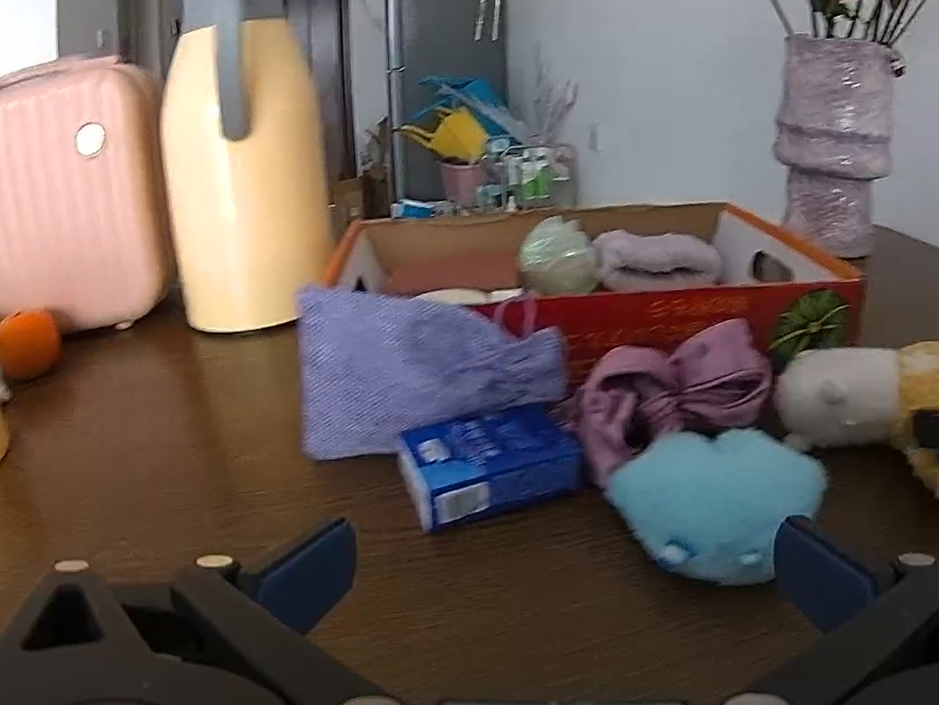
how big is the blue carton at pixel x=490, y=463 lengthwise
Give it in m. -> Best guess, 0.079 meters.
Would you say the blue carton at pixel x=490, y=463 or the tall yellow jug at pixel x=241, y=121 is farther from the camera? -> The tall yellow jug is farther.
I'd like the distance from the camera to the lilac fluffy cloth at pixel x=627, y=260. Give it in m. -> Estimated at 0.528 meters.
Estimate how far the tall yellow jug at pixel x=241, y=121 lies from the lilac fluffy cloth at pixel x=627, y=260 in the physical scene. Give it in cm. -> I get 32.0 centimeters.
